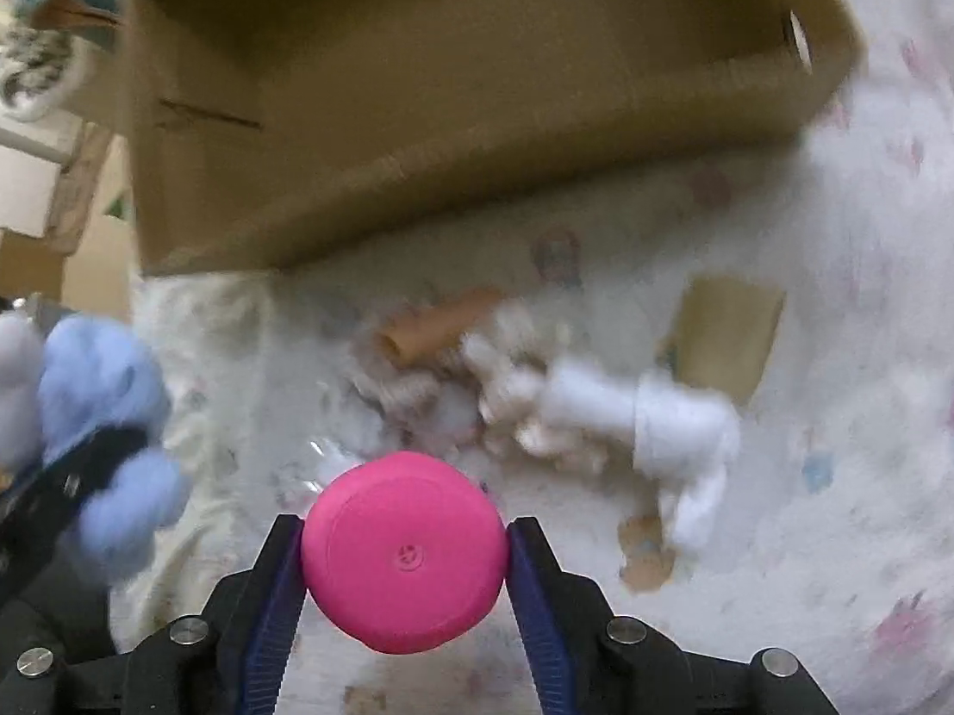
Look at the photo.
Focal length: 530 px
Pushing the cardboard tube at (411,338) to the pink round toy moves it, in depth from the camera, closer
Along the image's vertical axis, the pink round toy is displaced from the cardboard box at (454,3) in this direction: down.
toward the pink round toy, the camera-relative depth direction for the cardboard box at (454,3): closer
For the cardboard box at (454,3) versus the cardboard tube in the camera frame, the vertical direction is up.
